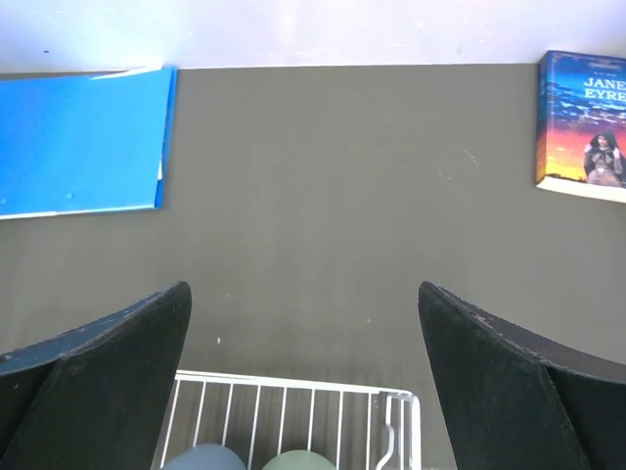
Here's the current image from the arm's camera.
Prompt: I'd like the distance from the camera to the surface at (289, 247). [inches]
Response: 18.3 inches or so.

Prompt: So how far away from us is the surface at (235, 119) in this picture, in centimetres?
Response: About 53.9 centimetres from the camera.

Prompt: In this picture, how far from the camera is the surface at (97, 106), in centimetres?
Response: It's roughly 54.9 centimetres from the lens.

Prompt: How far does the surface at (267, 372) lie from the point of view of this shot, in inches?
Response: Around 16.3 inches.

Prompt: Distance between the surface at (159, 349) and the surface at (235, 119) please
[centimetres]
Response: Best guess: 47.0 centimetres.

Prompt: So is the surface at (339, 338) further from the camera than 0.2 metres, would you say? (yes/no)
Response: yes

